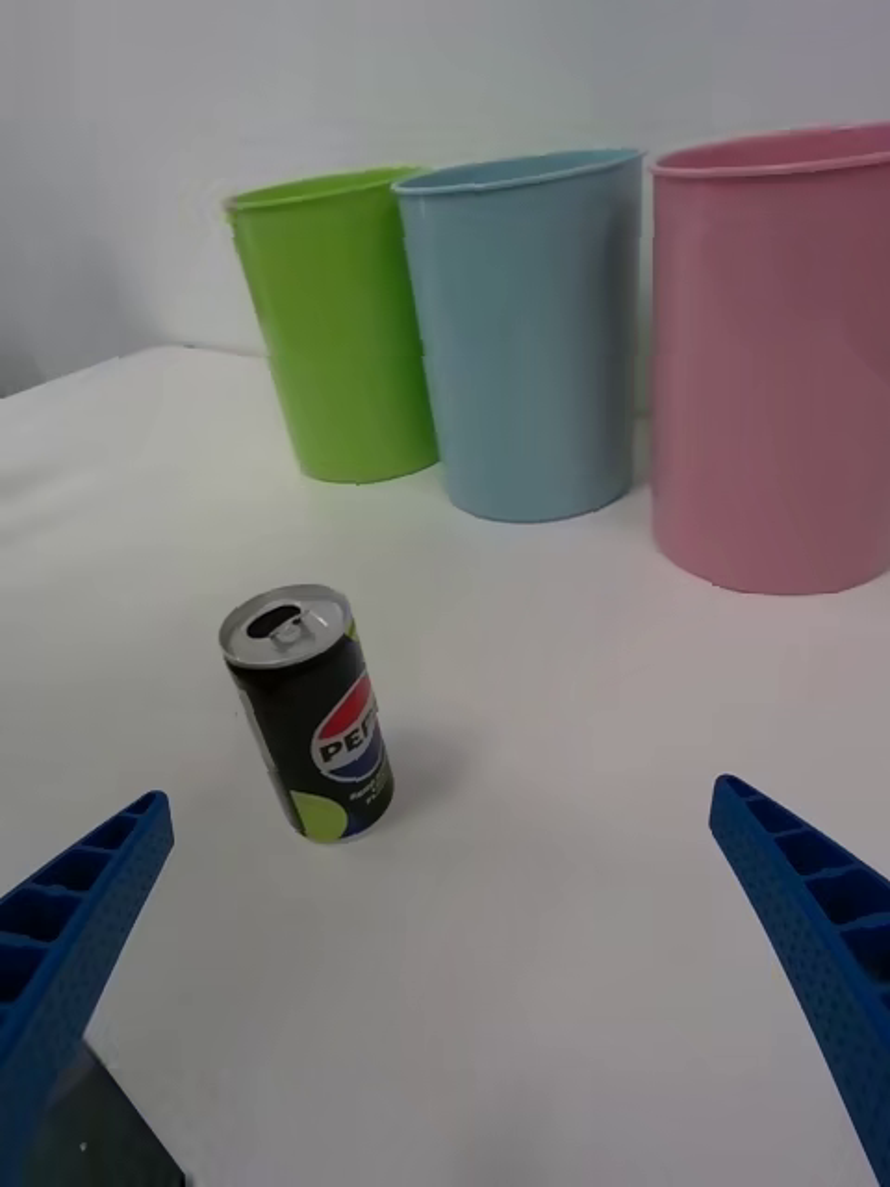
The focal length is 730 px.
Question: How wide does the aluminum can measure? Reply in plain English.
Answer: I'd put it at 0.050 m.

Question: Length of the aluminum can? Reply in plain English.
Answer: close to 0.112 m

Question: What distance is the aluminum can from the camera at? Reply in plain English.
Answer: 0.279 m.

